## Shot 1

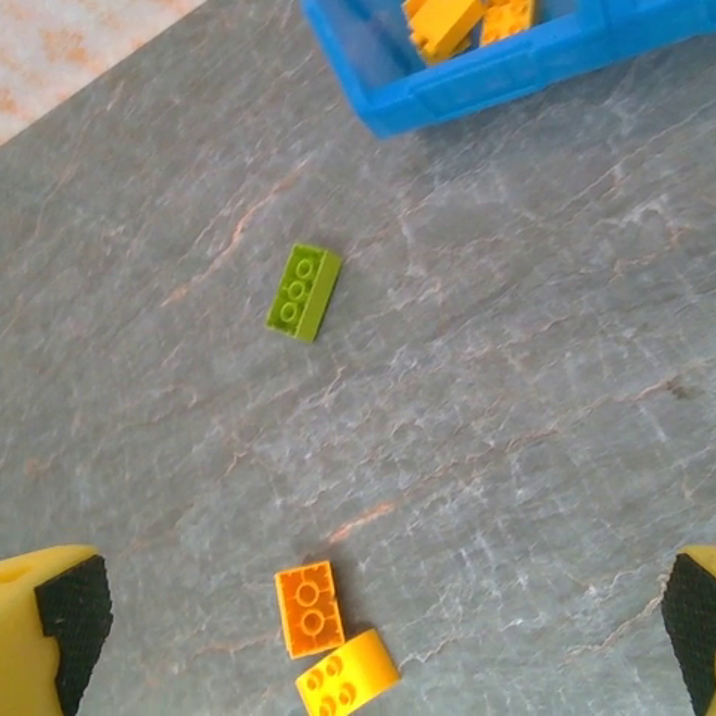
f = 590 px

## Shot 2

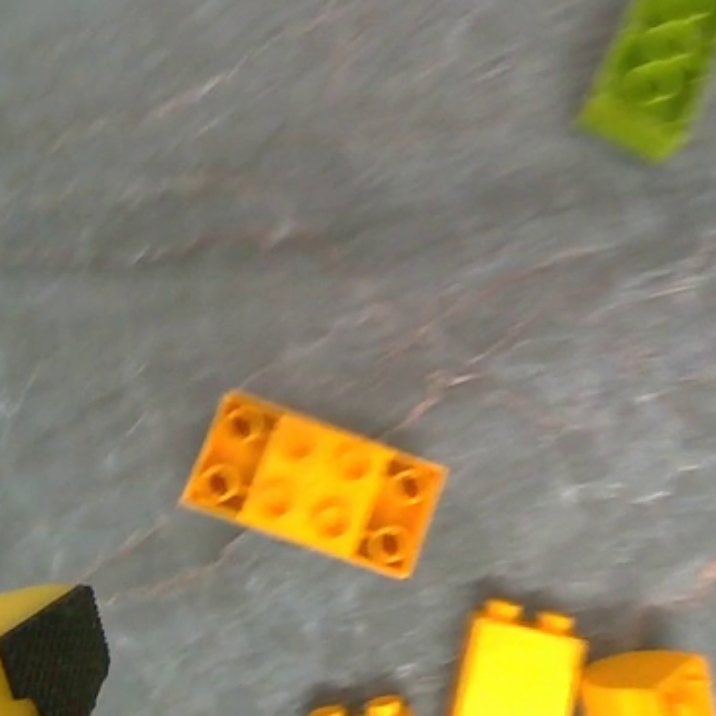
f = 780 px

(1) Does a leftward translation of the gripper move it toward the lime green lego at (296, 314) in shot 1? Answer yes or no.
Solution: Yes
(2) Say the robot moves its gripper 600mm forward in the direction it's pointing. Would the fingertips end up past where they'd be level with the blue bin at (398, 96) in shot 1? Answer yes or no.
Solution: Yes
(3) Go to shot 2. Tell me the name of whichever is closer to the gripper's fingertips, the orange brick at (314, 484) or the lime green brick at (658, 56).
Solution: orange brick
